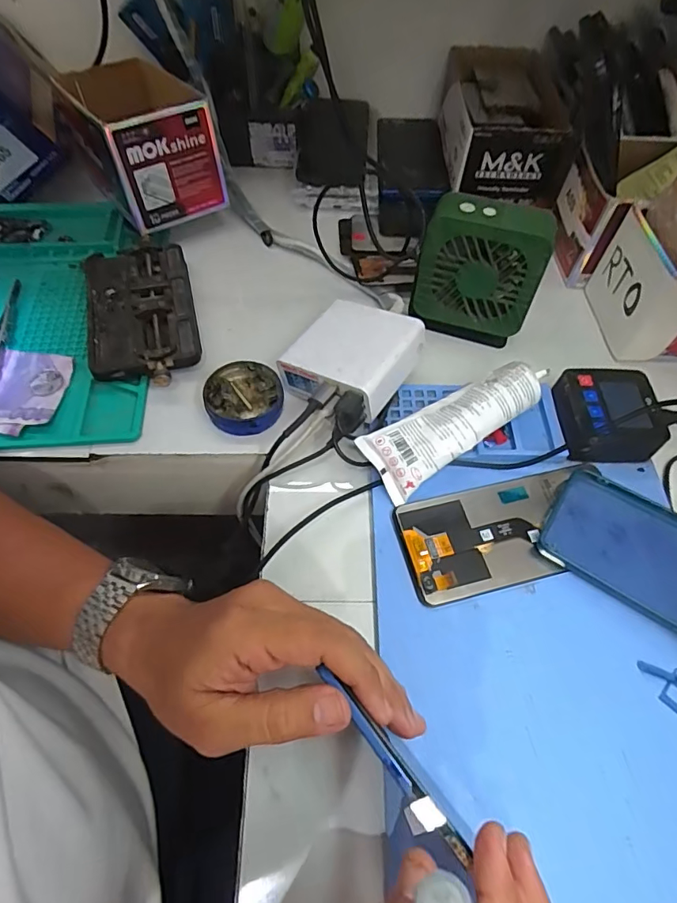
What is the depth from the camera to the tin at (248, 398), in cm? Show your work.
Edges: (202, 397), (284, 397)
Actual size across the line of sight ≈ 6.6 cm
Size in the image = 284 - 202 = 82 px
Focal length ≈ 500 px
Depth = focal length × actual size / size in the image = 500 × 6.6 / 82 = 40.2 cm
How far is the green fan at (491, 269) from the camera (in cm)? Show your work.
Edges: (501, 201), (466, 340)
Actual size across the line of sight ≈ 12.0 cm
Size in the image = √((501 - 466)² + (340 - 201)²) = 143 px
Depth = focal length × actual size / size in the image = 500 × 12.0 / 143 = 42.0 cm
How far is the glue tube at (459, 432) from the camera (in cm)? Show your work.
Edges: (379, 477), (547, 371)
Actual size across the line of sight ≈ 14.6 cm
Size in the image = √((547 - 379)² + (477 - 371)²) = 199 px
Depth = focal length × actual size / size in the image = 500 × 14.6 / 199 = 36.7 cm
